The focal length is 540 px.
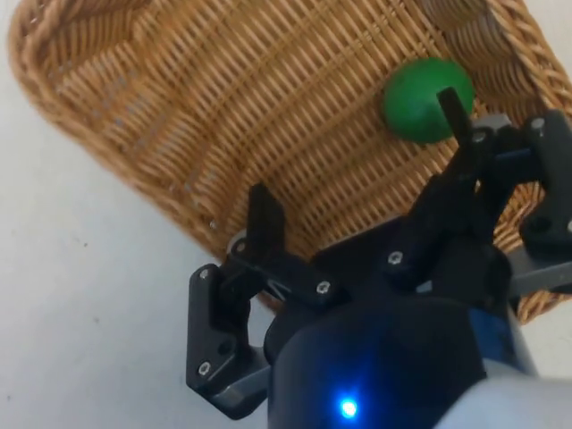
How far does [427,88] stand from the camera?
0.831 feet

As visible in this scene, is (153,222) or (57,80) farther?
(153,222)

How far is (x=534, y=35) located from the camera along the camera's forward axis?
0.24 meters

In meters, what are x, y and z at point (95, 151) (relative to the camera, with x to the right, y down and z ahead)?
(-0.090, -0.034, 0.255)

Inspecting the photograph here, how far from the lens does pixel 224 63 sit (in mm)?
281

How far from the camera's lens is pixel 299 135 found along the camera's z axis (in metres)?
0.30

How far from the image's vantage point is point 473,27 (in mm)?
253

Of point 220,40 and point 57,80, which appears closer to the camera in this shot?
point 57,80

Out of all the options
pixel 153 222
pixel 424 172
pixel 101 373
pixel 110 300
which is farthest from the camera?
pixel 101 373

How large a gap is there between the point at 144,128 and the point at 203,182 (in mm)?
40

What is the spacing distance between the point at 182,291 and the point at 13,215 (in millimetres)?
117

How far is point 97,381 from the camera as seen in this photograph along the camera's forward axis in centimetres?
42.3

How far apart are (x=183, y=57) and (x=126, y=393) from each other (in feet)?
0.91

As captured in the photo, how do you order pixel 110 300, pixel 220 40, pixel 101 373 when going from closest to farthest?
1. pixel 220 40
2. pixel 110 300
3. pixel 101 373

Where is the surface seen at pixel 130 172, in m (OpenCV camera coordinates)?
(-0.075, -0.025, 0.259)

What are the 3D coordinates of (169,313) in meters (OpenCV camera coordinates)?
(-0.085, 0.064, 0.389)

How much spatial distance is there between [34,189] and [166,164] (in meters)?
0.11

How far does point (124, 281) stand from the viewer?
0.37 meters

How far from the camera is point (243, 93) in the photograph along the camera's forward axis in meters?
0.29

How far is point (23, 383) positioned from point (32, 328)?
0.06m

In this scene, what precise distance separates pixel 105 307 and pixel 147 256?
0.180 ft

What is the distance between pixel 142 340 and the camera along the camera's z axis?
402 millimetres

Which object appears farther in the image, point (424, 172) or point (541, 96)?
point (424, 172)
